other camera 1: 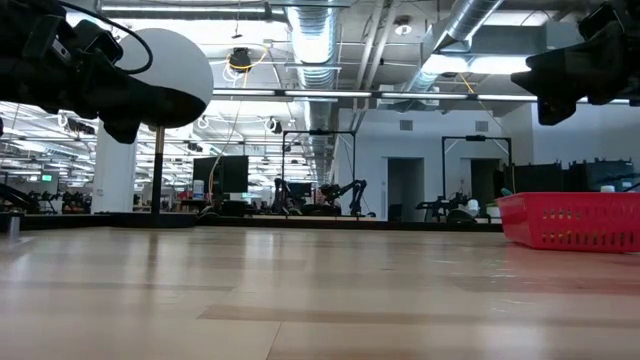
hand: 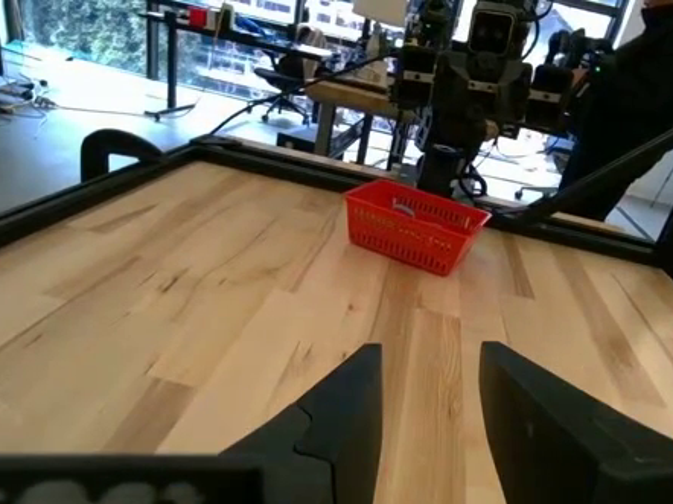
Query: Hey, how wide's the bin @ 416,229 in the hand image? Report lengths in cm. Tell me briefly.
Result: Probably around 14.8cm.
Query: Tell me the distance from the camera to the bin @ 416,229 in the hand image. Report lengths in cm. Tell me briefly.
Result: Roughly 53.2cm.
